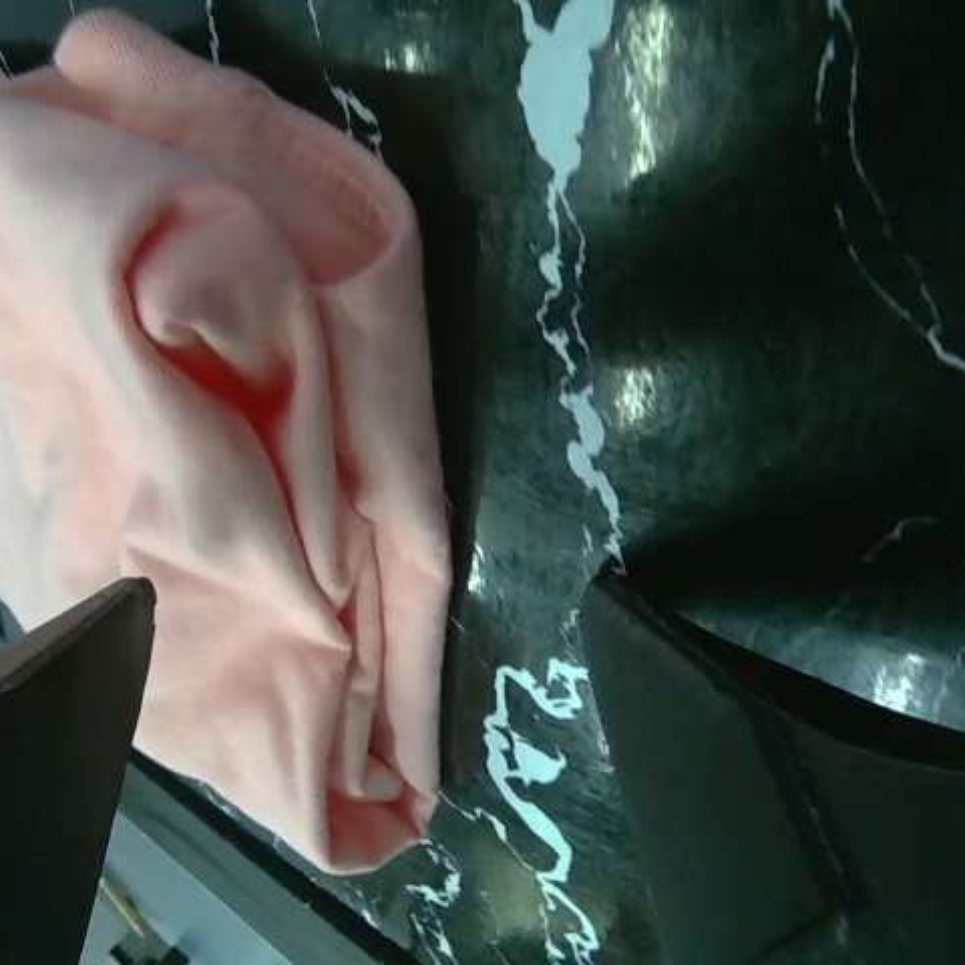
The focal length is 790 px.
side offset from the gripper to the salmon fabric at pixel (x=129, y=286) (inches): left by 1.3
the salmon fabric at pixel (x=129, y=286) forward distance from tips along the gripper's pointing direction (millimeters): 12
